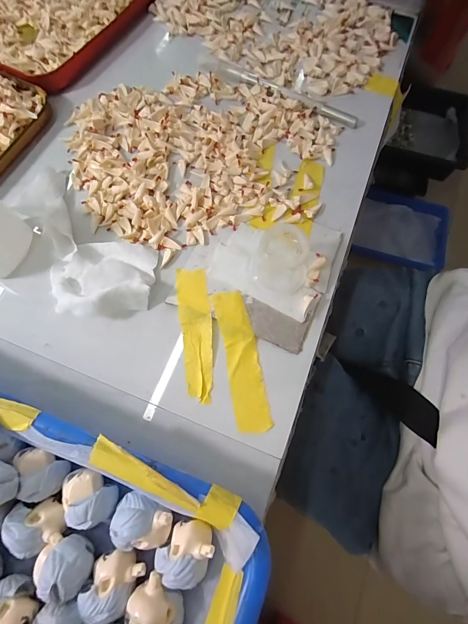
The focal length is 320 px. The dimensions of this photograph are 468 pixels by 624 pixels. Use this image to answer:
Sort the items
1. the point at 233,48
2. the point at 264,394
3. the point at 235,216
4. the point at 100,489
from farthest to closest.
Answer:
the point at 233,48, the point at 235,216, the point at 264,394, the point at 100,489

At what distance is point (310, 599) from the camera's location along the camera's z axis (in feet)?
2.804

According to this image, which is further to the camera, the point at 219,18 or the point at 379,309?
the point at 379,309

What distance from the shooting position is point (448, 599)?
273 millimetres

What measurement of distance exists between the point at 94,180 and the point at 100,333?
4.46 inches

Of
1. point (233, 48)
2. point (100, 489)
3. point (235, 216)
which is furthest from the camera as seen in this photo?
point (233, 48)

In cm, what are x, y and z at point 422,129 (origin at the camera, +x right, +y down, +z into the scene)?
(63.7, -62.2, 103.9)

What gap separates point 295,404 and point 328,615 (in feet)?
3.162

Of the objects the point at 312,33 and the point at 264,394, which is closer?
the point at 264,394

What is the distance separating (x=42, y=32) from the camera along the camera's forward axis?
10.52 inches

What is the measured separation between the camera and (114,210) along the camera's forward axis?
0.718 feet

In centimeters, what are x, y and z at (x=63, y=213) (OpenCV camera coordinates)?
(-12.0, -7.0, 21.8)

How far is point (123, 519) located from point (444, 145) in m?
1.282

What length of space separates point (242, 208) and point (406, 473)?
26.0 cm

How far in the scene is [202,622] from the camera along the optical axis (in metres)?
0.152

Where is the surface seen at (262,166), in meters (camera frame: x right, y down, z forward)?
(0.022, -0.112, 0.236)

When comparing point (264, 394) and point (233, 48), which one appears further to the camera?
point (233, 48)

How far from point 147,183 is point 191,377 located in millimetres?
140

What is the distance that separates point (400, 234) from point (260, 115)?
916 mm

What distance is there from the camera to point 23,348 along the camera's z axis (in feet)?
0.655

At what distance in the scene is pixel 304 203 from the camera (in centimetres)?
22.5

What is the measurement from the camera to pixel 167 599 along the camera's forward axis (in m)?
0.147

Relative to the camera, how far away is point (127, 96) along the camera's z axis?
248mm
